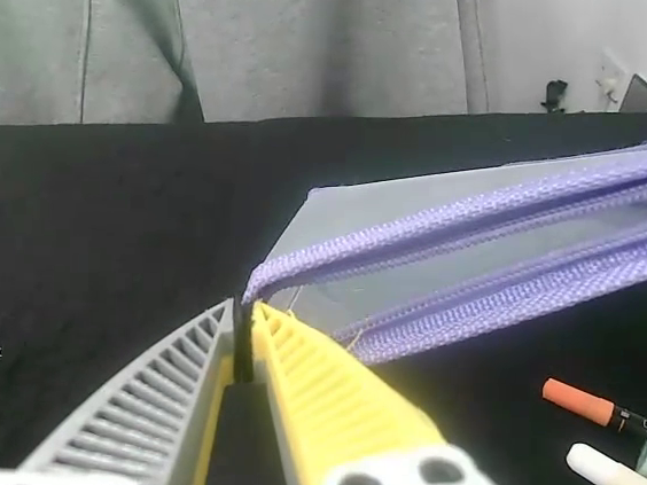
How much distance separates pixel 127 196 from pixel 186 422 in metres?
0.291

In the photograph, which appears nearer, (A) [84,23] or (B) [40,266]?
(B) [40,266]

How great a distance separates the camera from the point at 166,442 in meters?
0.087

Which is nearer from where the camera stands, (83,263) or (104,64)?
(83,263)

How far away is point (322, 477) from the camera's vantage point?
7.8 centimetres

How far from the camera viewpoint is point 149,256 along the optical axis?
1.022 ft

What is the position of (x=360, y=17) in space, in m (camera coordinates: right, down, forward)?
(0.037, -0.224, 0.517)

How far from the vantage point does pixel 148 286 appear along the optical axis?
294 mm

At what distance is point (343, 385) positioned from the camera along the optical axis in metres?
0.101

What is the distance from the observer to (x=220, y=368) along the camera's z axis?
115 millimetres

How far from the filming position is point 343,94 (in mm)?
564

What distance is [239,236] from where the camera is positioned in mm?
318

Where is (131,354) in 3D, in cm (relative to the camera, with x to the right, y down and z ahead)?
(-9.7, 5.6, 25.9)

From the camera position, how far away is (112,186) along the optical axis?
36.4cm

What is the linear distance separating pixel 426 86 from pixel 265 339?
0.496 metres

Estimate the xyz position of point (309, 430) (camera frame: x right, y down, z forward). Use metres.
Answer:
(-0.003, 0.032, 0.091)

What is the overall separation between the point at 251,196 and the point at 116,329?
120 millimetres

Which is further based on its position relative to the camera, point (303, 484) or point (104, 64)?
point (104, 64)

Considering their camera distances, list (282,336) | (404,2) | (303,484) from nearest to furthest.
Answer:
(303,484)
(282,336)
(404,2)

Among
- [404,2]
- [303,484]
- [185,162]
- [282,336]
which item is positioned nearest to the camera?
[303,484]

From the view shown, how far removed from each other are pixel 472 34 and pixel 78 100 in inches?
16.82

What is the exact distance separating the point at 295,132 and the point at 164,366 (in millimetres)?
289

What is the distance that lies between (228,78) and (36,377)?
38.1 centimetres
